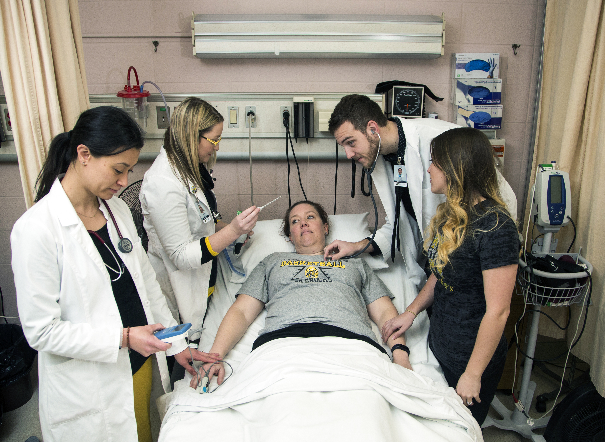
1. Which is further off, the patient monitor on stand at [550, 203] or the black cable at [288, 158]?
The black cable
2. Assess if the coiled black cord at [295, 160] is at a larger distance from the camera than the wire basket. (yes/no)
Yes
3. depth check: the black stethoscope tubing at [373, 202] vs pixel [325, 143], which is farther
Pixel [325, 143]
